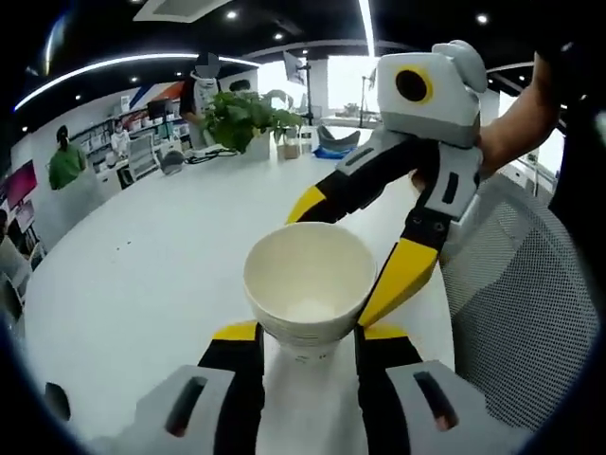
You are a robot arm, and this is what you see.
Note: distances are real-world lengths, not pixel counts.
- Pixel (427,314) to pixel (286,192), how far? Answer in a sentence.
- Measured point to point, pixel (427,314) and pixel (286,192) are 395 mm apart.
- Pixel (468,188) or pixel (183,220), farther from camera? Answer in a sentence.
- Measured from the camera, the farther of pixel (468,188) and pixel (183,220) is pixel (183,220).
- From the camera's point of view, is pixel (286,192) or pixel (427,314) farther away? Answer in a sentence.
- Of pixel (427,314) and pixel (286,192), the camera is farther from pixel (286,192).
